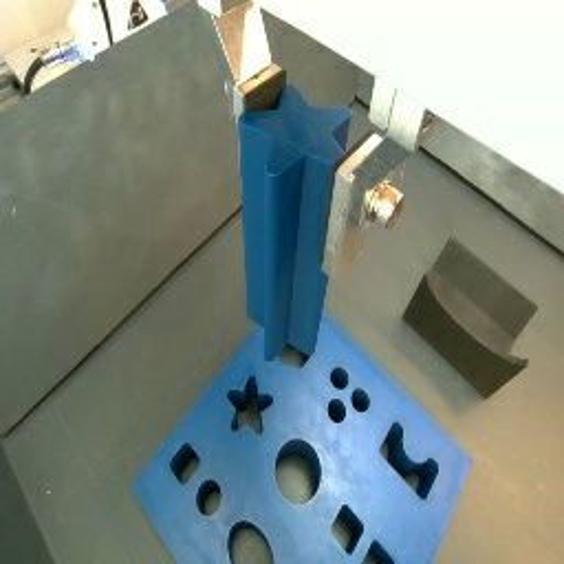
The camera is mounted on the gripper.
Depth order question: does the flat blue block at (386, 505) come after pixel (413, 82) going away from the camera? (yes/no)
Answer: yes
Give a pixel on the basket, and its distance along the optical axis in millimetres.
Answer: I can't spot any basket.
